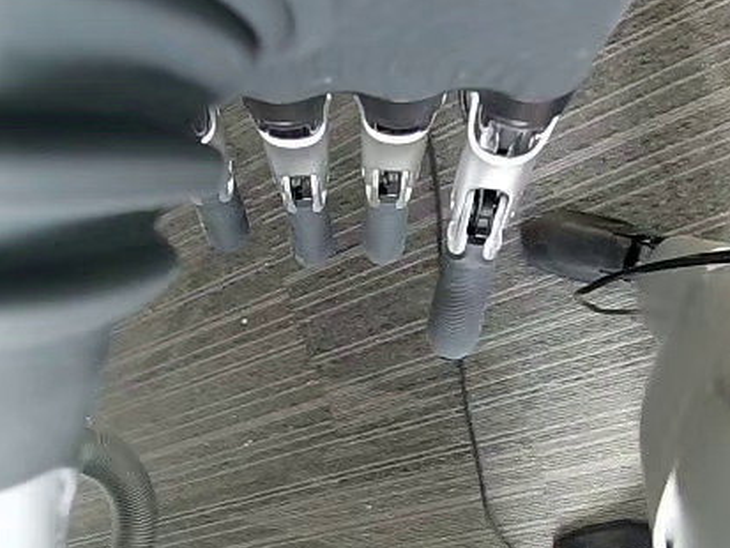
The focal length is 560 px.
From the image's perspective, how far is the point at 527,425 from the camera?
62.0cm

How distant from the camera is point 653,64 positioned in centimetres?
55.1

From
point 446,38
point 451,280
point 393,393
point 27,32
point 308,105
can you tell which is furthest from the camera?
point 393,393

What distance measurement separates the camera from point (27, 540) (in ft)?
0.193

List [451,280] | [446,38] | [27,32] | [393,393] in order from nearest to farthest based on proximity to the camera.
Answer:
[27,32], [446,38], [451,280], [393,393]

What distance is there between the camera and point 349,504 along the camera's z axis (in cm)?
69.4

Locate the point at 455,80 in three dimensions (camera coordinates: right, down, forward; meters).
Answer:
(0.014, -0.030, 0.092)

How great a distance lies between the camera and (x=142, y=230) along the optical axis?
6.4 centimetres

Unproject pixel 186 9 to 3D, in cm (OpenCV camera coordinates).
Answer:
(-1.7, -2.5, 5.4)

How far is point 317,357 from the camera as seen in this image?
2.243 ft

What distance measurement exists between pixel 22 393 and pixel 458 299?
0.118 metres

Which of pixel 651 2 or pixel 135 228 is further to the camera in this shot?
pixel 651 2

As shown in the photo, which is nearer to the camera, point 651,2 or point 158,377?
point 651,2

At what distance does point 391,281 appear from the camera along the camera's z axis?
2.125 feet

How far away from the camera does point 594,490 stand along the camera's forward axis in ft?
1.992

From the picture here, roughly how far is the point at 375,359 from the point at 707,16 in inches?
18.12

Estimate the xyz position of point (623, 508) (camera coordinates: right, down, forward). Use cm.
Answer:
(28.4, 25.8, 60.2)

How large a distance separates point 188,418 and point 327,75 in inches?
29.24

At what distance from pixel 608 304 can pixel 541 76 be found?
544 millimetres

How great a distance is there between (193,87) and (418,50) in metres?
0.035

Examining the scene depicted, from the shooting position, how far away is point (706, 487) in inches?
7.25
